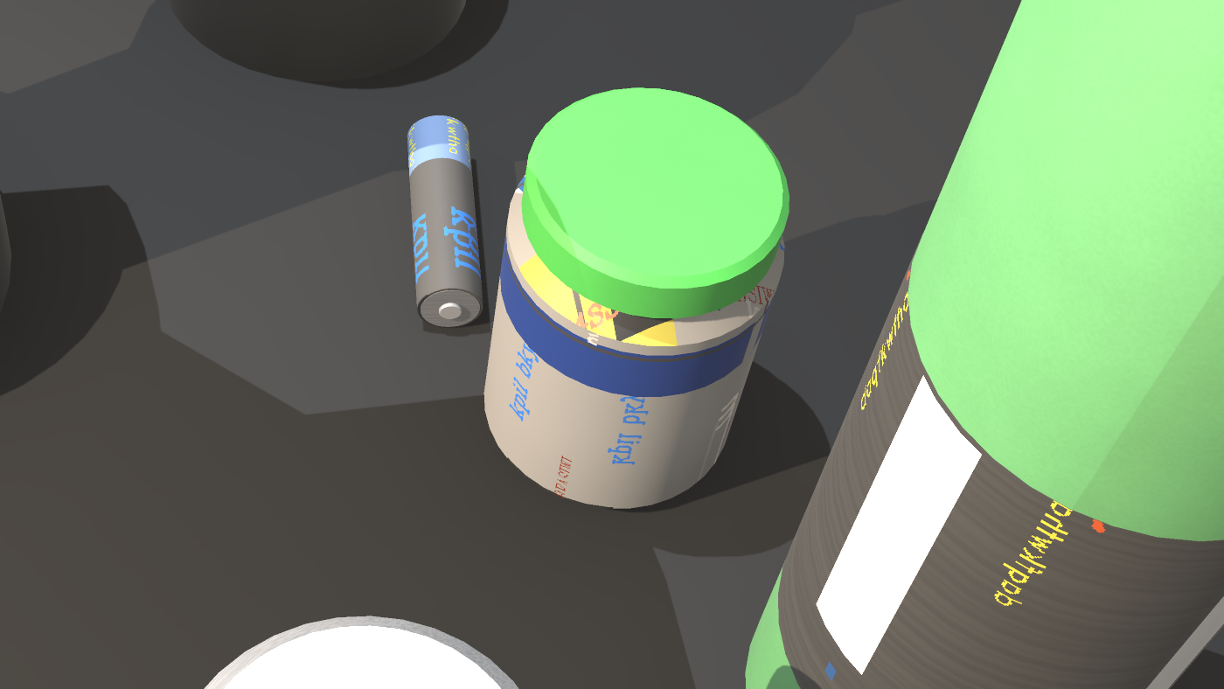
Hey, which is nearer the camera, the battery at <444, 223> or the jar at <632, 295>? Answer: Should be the jar.
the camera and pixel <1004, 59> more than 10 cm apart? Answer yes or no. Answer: Yes.
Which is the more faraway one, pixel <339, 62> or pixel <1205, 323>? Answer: pixel <339, 62>
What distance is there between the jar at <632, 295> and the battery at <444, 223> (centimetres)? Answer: About 11.6 cm.
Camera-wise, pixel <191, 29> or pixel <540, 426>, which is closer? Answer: Pixel <540, 426>, I think.
